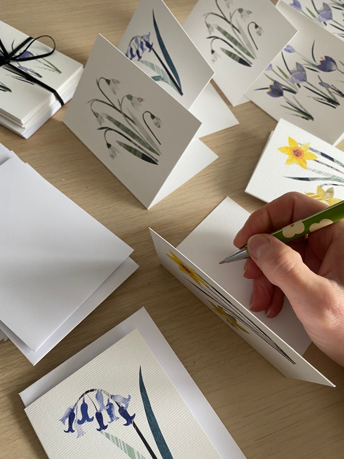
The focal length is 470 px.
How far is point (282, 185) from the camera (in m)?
0.322
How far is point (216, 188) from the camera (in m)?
0.320
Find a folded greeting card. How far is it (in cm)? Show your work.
Pixel: (235, 291)
Opposite edges: (150, 229), (326, 385)
Apparent span = √((326 − 150)² + (385 − 229)²) = 235 px
Real span ≈ 13.7 cm
Depth = focal length × real span ÷ apparent span = 470 × 13.7 ÷ 235 = 27.4 cm
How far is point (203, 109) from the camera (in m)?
0.351
